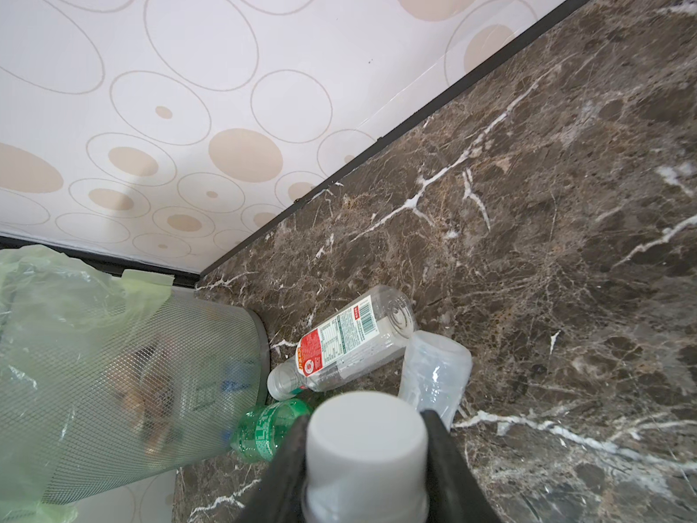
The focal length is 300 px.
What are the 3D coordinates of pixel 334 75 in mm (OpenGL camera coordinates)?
(-15, 210, -359)

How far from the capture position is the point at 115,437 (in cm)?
33.4

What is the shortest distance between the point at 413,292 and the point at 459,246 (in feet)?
0.219

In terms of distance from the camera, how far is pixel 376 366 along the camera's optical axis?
31.0cm

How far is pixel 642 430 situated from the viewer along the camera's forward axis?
0.180 meters

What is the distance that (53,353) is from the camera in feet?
0.920

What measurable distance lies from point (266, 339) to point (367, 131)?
0.335m

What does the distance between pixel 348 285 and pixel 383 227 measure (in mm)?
85

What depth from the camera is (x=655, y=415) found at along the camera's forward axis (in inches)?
7.00

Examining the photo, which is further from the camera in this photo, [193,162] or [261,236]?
[261,236]

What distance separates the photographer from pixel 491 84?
30.7 cm

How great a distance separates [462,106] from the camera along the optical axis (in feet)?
1.069

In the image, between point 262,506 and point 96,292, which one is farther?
point 96,292

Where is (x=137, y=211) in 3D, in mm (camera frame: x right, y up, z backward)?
(-375, 83, -553)

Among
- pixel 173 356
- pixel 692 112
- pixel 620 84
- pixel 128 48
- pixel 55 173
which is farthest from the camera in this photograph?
pixel 55 173

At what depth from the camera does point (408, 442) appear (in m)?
0.073

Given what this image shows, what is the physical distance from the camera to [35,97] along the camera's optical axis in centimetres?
35.5

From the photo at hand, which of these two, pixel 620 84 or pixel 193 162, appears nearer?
pixel 620 84

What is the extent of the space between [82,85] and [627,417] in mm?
580

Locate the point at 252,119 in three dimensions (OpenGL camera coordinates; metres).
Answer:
(-0.127, 0.178, -0.406)

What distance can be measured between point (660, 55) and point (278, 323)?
501 millimetres

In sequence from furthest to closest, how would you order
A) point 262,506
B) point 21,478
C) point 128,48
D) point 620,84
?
point 128,48
point 21,478
point 620,84
point 262,506

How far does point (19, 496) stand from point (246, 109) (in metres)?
0.419
